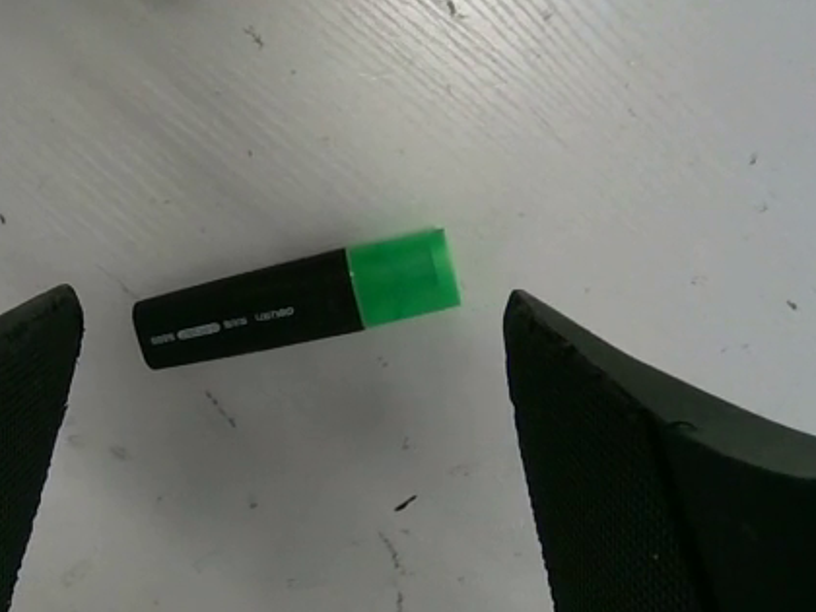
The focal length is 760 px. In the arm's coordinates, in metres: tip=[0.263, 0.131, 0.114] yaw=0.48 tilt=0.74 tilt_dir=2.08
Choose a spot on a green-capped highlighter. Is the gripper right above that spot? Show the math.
Green-capped highlighter: at (296, 302)
Where the gripper would land: (310, 225)
Error right in the image ≈ -0.003 m
Error up in the image ≈ -0.022 m
Image right, in the arm's axes = (cos(yaw), sin(yaw)) = (cos(0.48), sin(0.48)) = (0.887, 0.462)
Image up, in the arm's axes = (-sin(yaw), cos(yaw)) = (-0.462, 0.887)
Move = error right × image right + error up × image up = -0.003 × (0.887, 0.462) + (-0.022) × (-0.462, 0.887) = (0.008, -0.021) m
New position = tip + move = (0.263, 0.131) + (0.008, -0.021) = (0.271, 0.110) m
Length of the move = √(0.008² + (-0.021)²) = 0.022 m
Lined up (within 0.02 m)? 0.022 ≥ 0.02, so no
